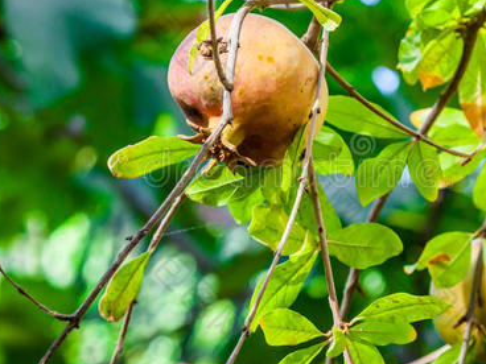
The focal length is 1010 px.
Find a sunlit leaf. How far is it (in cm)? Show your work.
Location: (403, 309)
Endpoints: (351, 321), (448, 306)
Size in the image = √((448 - 351)² + (321 - 306)²) = 98 px
Actual size ≈ 4.5 cm
Depth = focal length · actual size / size in the image = 1010 · 4.5 / 98 = 46.4 cm
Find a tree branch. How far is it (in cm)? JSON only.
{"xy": [277, 249], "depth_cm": 40.1}
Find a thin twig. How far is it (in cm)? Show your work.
Location: (388, 116)
Endpoints: (326, 71), (470, 157)
Size in the image = √((470 - 326)² + (157 - 71)²) = 168 px
Actual size ≈ 7.9 cm
Depth = focal length · actual size / size in the image = 1010 · 7.9 / 168 = 47.5 cm
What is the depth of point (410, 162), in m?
0.541
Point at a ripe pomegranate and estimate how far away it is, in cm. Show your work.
Location: (254, 90)
Endpoints: (168, 78), (326, 100)
Size in the image = √((326 - 168)² + (100 - 78)²) = 160 px
Actual size ≈ 6.8 cm
Depth = focal length · actual size / size in the image = 1010 · 6.8 / 160 = 42.9 cm
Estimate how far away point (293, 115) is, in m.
0.427
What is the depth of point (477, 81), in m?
0.614
